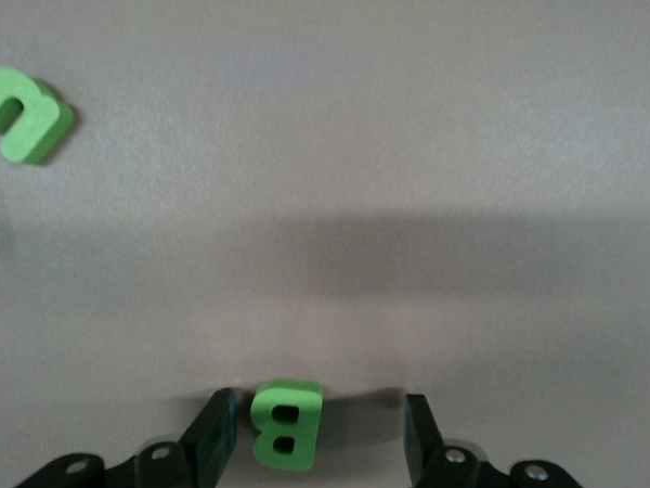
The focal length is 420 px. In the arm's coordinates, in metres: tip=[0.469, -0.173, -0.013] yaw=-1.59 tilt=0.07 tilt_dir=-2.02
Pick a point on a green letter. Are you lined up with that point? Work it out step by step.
Green letter: at (285, 407)
Where the gripper would land: (319, 423)
Gap right in the picture ≈ -0.012 m
Gap up in the picture ≈ 0.011 m
Picture right, in the arm's axes = (cos(yaw), sin(yaw)) = (cos(-1.59), sin(-1.59)) = (-0.019, -1.000)
Picture up, in the arm's axes = (-sin(yaw), cos(yaw)) = (1.000, -0.019)
Move = gap right * picture right + gap up * picture up = -0.012 * (-0.019, -1.000) + 0.011 * (1.000, -0.019) = (0.011, 0.012) m
Goal = tip + move = (0.469, -0.173) + (0.011, 0.012) = (0.480, -0.161) m
Length of the move = sqrt(0.011^2 + 0.012^2) = 0.016 m
Lined up (within 0.02 m)? 0.016 < 0.02, so yes
